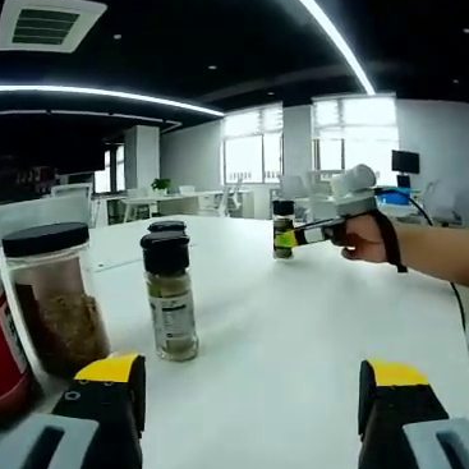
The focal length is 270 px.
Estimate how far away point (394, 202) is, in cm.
208.5
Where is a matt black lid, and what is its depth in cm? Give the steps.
Location: (168, 247)
Edges: (164, 231), (168, 272)
Span in pixels = sqrt((168 - 164)^2 + (272 - 231)^2) = 41 px
Actual span ≈ 3.1 cm
Depth = focal length * actual span / span in pixels = 270 * 3.1 / 41 = 20.4 cm
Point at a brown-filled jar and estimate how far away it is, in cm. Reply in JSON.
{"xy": [46, 256], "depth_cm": 15.6}
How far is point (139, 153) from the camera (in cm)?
595.6
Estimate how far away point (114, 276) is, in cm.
42.8
